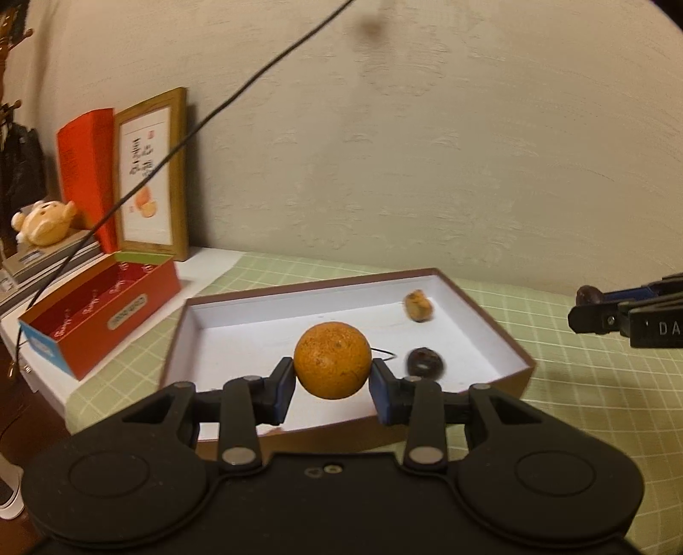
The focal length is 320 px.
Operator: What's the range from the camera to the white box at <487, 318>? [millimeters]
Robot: 319 millimeters.
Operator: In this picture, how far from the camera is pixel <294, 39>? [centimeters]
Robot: It's 40.1 centimeters away.
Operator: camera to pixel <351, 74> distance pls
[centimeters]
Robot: It's 41.1 centimeters away.
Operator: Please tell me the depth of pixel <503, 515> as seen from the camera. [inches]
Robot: Around 1.5 inches.
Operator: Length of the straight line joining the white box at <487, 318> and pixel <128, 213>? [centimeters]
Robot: I'd say 73.9 centimeters.
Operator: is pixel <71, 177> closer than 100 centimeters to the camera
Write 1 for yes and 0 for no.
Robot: 1
